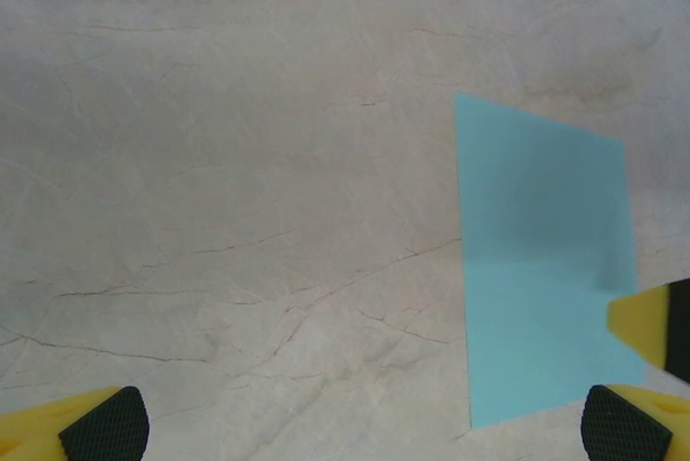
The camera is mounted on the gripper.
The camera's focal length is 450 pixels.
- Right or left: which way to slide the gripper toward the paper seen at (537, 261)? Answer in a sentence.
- For alignment with the paper seen at (537, 261), the direction of travel is right.
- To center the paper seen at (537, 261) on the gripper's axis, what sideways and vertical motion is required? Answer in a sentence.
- It's 115 mm to the right and 67 mm down in the gripper's frame.
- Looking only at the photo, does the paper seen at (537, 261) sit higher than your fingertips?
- Yes.
